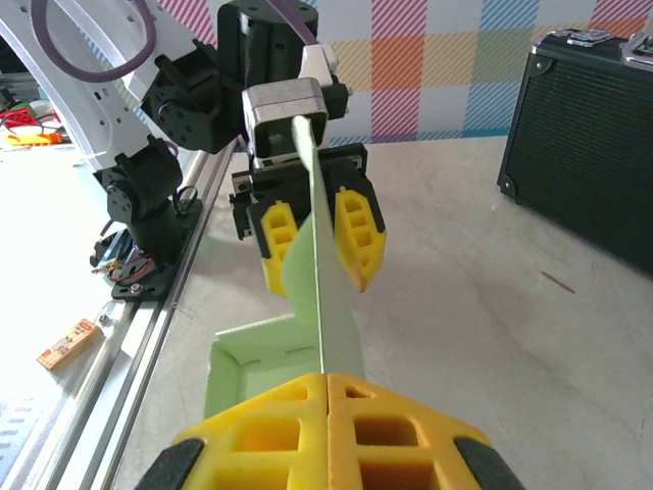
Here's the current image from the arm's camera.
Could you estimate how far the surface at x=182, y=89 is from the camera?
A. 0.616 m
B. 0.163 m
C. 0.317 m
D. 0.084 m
C
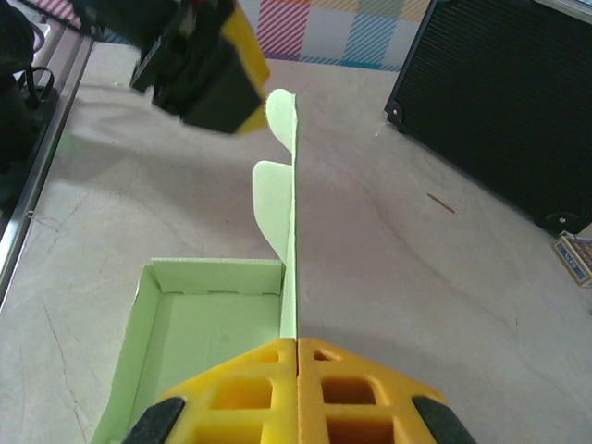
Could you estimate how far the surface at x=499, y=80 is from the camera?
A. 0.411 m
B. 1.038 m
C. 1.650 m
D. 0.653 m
A
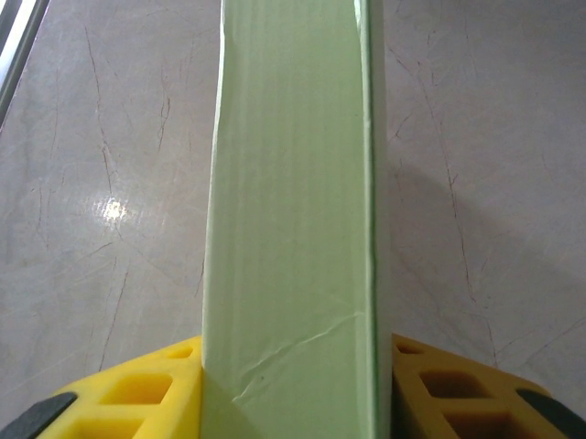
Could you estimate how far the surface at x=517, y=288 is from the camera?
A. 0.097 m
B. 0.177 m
B
